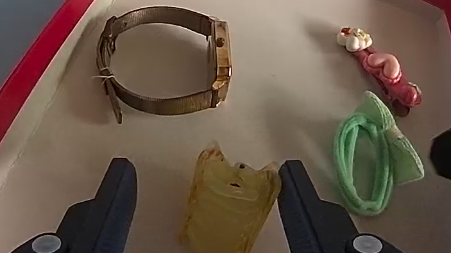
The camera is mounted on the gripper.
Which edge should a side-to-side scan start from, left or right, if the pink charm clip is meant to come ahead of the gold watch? right
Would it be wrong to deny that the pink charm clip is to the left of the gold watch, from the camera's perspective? no
